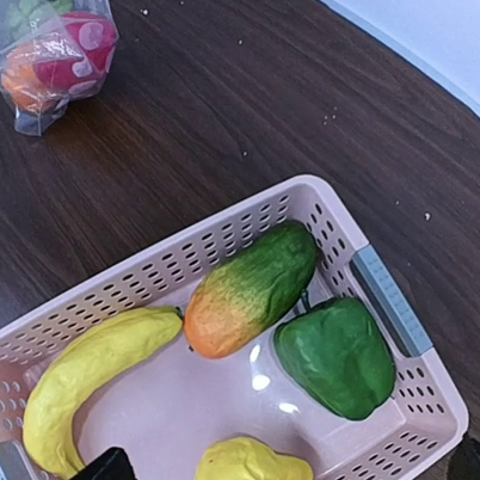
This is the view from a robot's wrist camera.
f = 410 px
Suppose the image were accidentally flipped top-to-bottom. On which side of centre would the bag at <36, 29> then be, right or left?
left
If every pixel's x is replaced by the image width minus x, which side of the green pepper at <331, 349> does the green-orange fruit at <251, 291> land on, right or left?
right
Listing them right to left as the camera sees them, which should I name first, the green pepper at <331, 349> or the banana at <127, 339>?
the green pepper
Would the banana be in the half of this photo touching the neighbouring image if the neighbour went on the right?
no
